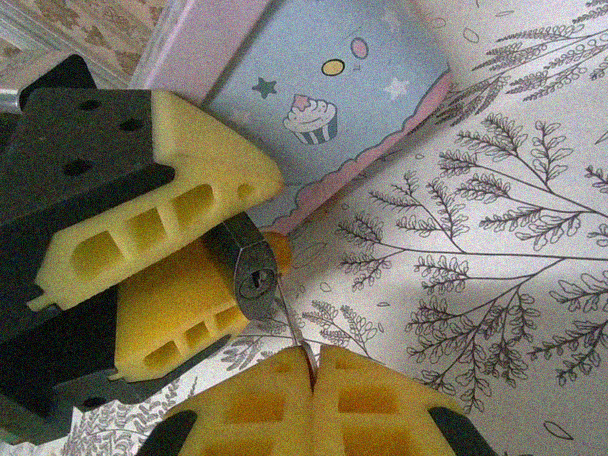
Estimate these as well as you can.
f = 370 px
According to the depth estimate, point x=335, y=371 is 77 mm from the camera.
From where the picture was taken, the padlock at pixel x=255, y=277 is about 99 mm away.
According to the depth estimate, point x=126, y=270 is 83 mm from the camera.
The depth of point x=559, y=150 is 110 mm.
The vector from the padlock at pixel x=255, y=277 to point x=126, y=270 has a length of 32 mm.
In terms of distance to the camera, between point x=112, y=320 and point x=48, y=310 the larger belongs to point x=112, y=320.
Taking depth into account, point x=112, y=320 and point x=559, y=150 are 140 mm apart.
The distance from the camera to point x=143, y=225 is 83 mm.
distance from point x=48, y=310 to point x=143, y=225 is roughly 25 mm
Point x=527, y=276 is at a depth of 102 mm.
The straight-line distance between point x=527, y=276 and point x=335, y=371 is 62 mm.
